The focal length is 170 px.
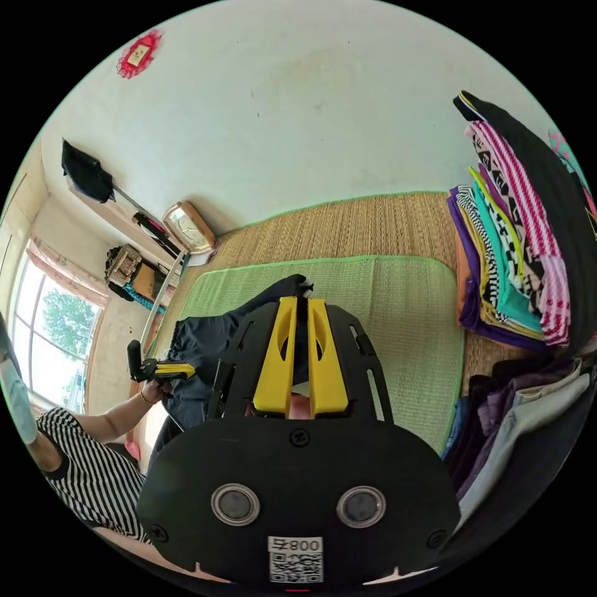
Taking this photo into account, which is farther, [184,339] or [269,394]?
[184,339]

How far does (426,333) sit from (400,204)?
17.52 inches

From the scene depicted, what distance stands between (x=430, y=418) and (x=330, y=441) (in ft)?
1.259

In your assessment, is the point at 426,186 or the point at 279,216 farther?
the point at 279,216

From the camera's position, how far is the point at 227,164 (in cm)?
55.8

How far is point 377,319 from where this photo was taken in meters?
0.391

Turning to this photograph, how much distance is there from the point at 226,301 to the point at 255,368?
70.7 centimetres

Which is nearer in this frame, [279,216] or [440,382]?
[440,382]

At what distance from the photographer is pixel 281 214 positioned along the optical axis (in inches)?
30.84

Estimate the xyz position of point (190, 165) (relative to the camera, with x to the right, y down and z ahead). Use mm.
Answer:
(-489, -642, 565)

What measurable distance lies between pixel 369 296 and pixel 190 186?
3.244 ft

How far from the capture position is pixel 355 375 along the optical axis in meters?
0.069

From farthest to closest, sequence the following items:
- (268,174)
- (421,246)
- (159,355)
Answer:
(159,355) > (268,174) > (421,246)

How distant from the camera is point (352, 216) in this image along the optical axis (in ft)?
1.828

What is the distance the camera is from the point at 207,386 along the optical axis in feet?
1.823

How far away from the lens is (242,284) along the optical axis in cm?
70.6

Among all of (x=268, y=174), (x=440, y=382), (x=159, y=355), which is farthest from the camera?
(x=159, y=355)

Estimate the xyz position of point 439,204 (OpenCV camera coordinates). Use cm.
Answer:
(48.1, -33.2, 40.4)

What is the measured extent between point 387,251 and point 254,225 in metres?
0.699

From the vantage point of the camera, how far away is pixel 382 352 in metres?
0.357

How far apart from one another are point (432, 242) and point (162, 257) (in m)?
2.691

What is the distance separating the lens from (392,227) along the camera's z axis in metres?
0.464

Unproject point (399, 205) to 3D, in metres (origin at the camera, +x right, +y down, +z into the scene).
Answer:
(0.355, -0.338, 0.479)
